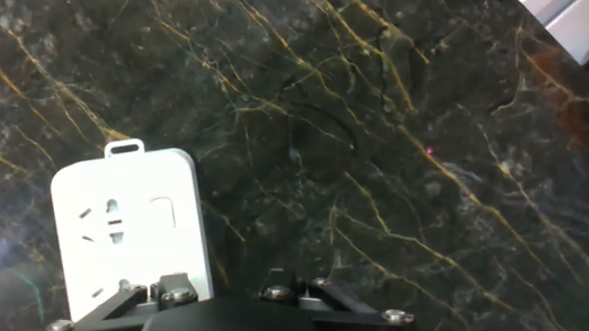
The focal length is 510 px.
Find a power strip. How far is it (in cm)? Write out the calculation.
Location: (125, 195)
Edge pixels: (59, 236), (200, 214)
Size in pixels = sqrt((200 - 59)^2 + (236 - 214)^2) = 143 px
Real size ≈ 7.2 cm
Distance from the camera = focal length * real size / size in pixels = 510 * 7.2 / 143 = 25.7 cm
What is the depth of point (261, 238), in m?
0.289
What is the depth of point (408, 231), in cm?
29.0
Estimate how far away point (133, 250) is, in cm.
26.1
